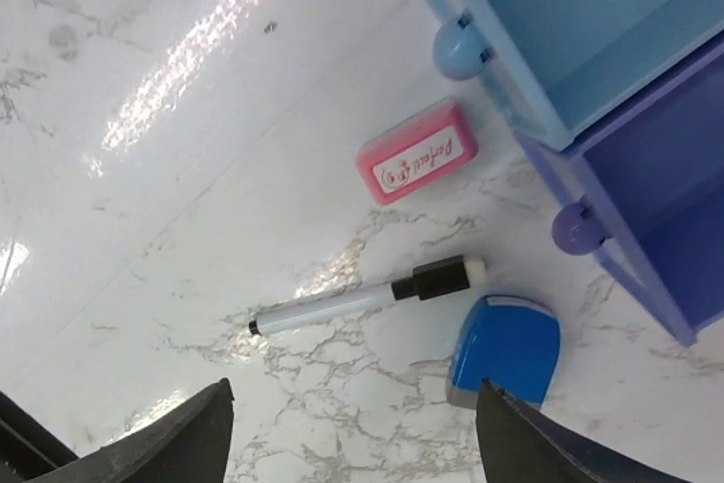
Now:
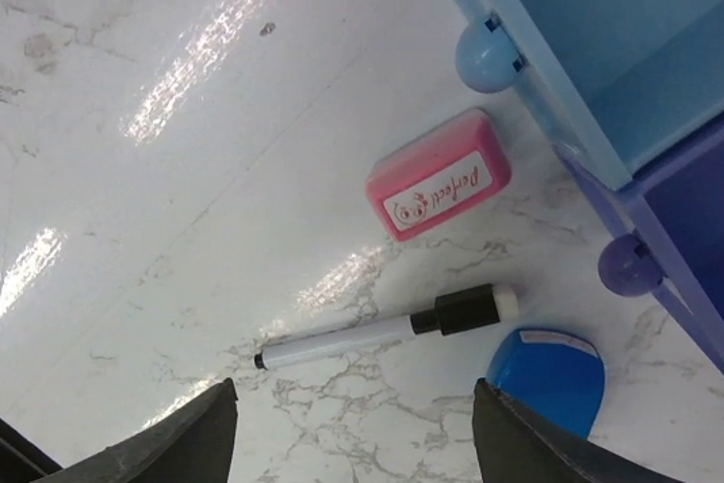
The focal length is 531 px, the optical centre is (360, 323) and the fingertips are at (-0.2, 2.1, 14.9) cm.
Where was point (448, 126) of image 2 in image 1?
[426, 112]
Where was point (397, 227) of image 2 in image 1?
[383, 191]
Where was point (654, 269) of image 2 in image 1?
[597, 230]
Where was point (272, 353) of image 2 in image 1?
[265, 321]
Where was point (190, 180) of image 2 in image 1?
[195, 159]
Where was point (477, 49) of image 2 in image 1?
[450, 43]
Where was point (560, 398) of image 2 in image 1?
[522, 360]
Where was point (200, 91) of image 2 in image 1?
[209, 80]
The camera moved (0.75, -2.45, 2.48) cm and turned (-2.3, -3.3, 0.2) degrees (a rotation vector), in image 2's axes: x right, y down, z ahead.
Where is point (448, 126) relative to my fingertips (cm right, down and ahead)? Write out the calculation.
Same point in image 1: (426, 112)
Lens distortion: small
With the camera's turn undone = (426, 112) rotated by (2.3, 3.3, -0.2) degrees = (458, 85)
Disparity in y = 85 - 126 = -41 px
Pixels from centre = 85 - 323 = -238 px
Depth = (focal length * move down - pixels from centre * move ahead) / disparity = (531 * (-2.45) - (-238) * 2.48) / (-41) = (-1300.95 - (-590.24)) / (-41) = -710.71 / (-41) = 17.3 cm
Right of the camera = (x - centre x) * depth / focal length = (448 - 360) * 17.3 / 531 = 2.9 cm
Down from the camera = (y - centre y) * depth / focal length = (126 - 323) * 17.3 / 531 = -6.4 cm
From the fingertips = (right, down, depth) - fingertips = (2.9, -6.4, 17.3) - (-0.2, 2.1, 14.9) = (3.1, -8.5, 2.4) cm
Between the fingers? no
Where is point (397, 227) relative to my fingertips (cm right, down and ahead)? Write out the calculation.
Same point in image 1: (383, 191)
Lens distortion: small
With the camera's turn undone = (383, 191) rotated by (2.3, 3.3, -0.2) degrees = (414, 167)
Disparity in y = 167 - 227 = -60 px
Pixels from centre = 167 - 323 = -156 px
Depth = (focal length * move down - pixels from centre * move ahead) / disparity = (531 * (-2.45) - (-156) * 2.48) / (-60) = (-1300.95 - (-386.88)) / (-60) = -914.07 / (-60) = 15.2 cm
Right of the camera = (x - centre x) * depth / focal length = (397 - 360) * 15.2 / 531 = 1.1 cm
Down from the camera = (y - centre y) * depth / focal length = (227 - 323) * 15.2 / 531 = -2.7 cm
From the fingertips = (right, down, depth) - fingertips = (1.1, -2.7, 15.2) - (-0.2, 2.1, 14.9) = (1.3, -4.8, 0.3) cm
Between the fingers? no
